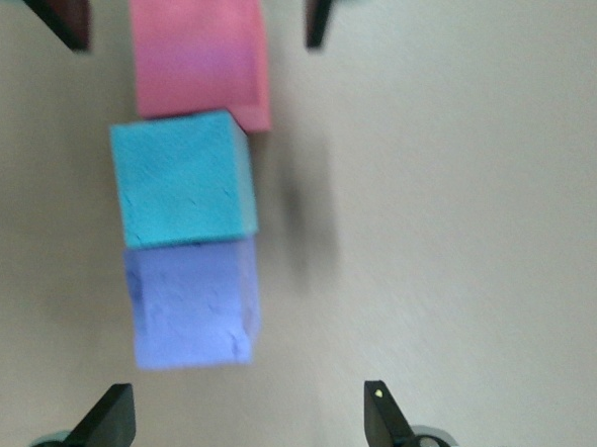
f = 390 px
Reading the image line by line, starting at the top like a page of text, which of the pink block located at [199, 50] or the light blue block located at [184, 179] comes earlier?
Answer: the pink block
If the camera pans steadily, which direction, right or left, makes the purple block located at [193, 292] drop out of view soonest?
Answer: right
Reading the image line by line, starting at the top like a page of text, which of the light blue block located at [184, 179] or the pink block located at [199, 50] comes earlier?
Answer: the pink block
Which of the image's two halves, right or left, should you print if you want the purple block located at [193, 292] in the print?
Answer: left
